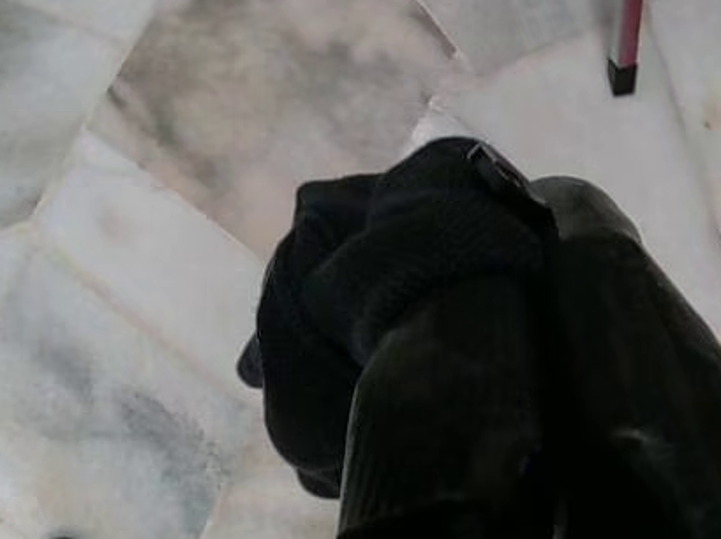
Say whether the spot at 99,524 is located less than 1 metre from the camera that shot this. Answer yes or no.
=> yes
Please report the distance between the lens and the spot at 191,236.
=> 70 centimetres
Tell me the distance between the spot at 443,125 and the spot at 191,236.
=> 27 centimetres
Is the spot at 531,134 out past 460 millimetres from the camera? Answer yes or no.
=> yes
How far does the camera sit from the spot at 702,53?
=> 68 centimetres
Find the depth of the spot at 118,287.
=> 70 centimetres
